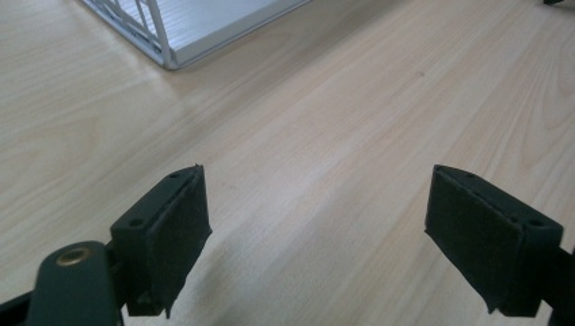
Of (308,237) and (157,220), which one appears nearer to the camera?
(157,220)

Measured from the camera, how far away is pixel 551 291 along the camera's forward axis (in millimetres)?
62

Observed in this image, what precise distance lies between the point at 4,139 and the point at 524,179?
26.6 centimetres

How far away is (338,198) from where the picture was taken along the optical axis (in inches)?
5.57

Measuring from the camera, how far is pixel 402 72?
19.8 centimetres

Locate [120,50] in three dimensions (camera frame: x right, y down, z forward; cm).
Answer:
(-10.5, -7.0, 18.3)

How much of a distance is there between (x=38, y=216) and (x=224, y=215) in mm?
78

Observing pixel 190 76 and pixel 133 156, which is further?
pixel 190 76

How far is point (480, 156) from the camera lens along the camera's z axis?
0.538 feet

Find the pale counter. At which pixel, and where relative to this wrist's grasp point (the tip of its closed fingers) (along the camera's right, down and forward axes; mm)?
(353, 122), offset (28, -31, 55)

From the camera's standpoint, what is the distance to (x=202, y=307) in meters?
0.111

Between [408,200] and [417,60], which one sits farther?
[417,60]

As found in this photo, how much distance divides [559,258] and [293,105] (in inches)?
5.28

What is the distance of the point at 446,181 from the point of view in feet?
0.286

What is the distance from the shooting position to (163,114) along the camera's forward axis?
159 millimetres

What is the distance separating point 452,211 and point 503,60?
0.641 feet

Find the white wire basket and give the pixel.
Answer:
(181, 27)

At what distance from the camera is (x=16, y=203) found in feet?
0.413

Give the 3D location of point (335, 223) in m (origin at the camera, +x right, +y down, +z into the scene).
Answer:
(0.022, 0.027, 0.135)
